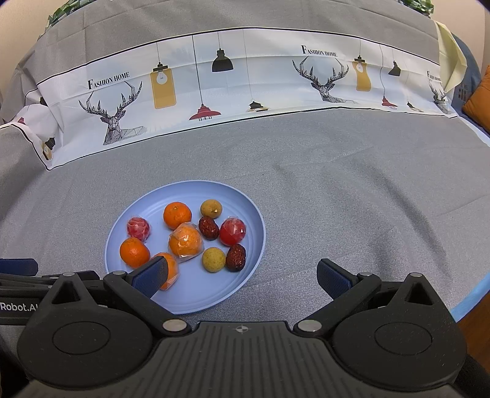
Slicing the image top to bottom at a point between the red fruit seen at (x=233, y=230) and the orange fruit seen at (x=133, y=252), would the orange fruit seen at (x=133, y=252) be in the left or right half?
left
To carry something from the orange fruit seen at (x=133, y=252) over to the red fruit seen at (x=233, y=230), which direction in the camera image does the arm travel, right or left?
right
